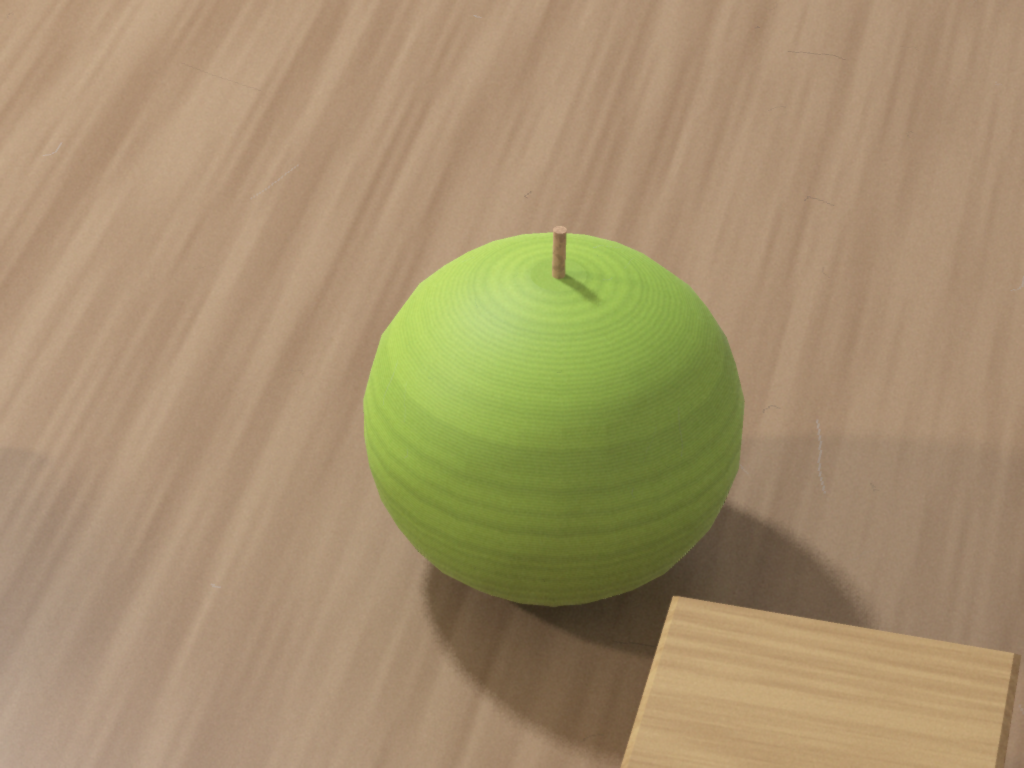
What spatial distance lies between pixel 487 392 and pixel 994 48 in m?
0.26

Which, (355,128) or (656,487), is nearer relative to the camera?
(656,487)

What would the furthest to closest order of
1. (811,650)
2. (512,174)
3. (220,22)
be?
(220,22) > (512,174) > (811,650)

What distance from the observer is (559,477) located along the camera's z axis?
0.57 metres

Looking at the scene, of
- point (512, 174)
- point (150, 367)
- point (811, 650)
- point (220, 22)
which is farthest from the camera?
point (220, 22)

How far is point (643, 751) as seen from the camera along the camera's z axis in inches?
20.63

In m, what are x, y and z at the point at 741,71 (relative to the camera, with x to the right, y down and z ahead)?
(0.057, -0.077, 0.775)

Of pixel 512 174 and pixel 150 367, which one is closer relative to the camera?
pixel 150 367

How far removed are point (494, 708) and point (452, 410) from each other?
0.06 metres

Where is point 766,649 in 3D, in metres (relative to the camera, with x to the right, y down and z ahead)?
(0.044, 0.046, 0.545)

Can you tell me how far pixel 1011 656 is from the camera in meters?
0.55

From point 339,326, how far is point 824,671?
183 millimetres

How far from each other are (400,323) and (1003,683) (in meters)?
0.13

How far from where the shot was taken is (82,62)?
0.77 m

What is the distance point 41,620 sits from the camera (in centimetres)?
60.7

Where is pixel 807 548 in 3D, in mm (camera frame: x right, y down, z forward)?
(59, 33, 628)

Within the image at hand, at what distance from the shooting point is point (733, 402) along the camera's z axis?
1.940 feet

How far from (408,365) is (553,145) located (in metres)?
0.17

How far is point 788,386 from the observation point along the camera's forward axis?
2.203ft

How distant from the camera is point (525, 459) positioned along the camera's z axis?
570 millimetres

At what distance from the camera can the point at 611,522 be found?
575 millimetres

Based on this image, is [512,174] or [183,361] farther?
[512,174]

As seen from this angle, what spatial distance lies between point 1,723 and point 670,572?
0.13m
